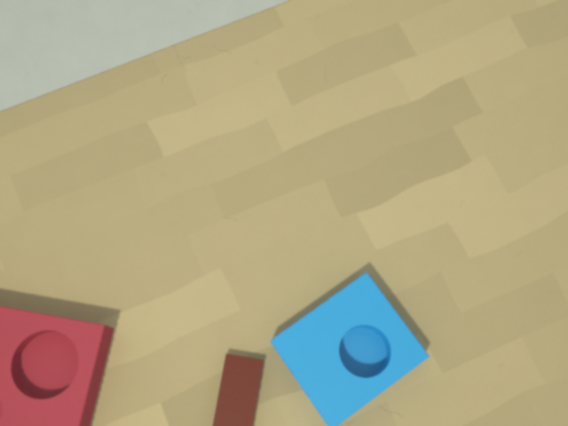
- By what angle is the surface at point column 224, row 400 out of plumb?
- 90 deg
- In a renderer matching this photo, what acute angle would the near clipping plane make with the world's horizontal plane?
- 16 deg
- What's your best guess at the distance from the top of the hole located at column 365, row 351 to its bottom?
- 15 millimeters
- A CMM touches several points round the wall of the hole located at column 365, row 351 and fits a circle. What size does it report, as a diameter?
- 29 millimeters
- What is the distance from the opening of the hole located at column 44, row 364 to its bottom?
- 10 millimeters
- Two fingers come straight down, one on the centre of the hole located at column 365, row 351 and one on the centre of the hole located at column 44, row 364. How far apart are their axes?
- 173 millimeters
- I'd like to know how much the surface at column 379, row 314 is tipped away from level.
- 0 deg
